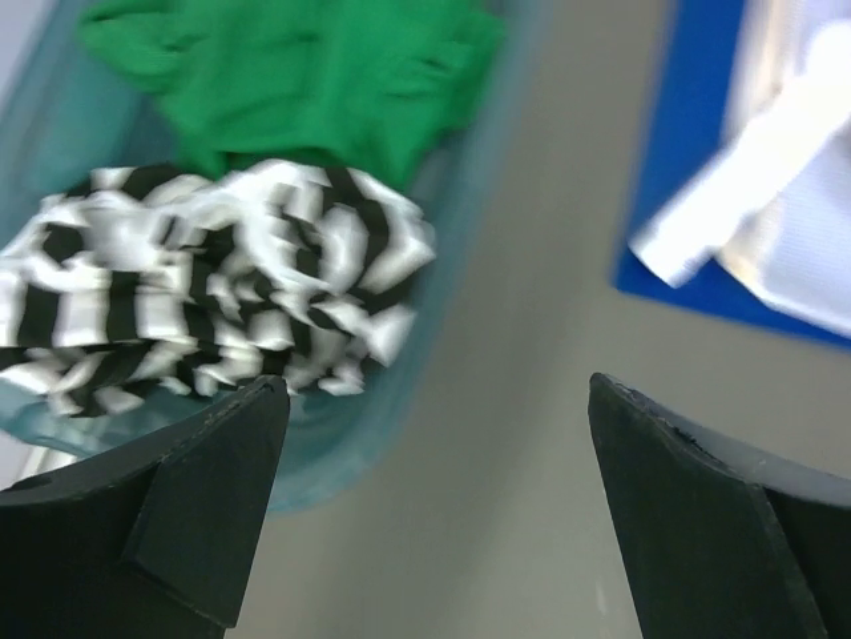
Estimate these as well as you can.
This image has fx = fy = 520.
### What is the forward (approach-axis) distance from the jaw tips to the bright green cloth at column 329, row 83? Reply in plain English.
214 millimeters more.

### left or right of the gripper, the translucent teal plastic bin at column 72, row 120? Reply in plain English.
Easy: left.

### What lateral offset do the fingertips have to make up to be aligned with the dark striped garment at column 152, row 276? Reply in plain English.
Roughly 156 millimeters left.

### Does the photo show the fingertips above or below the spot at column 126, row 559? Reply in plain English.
In the photo, the fingertips are above the spot at column 126, row 559.

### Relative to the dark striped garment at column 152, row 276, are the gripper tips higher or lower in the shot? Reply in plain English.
The gripper tips are lower in the shot.

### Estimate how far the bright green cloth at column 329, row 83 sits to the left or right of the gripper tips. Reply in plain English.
Should be 63 millimeters left.

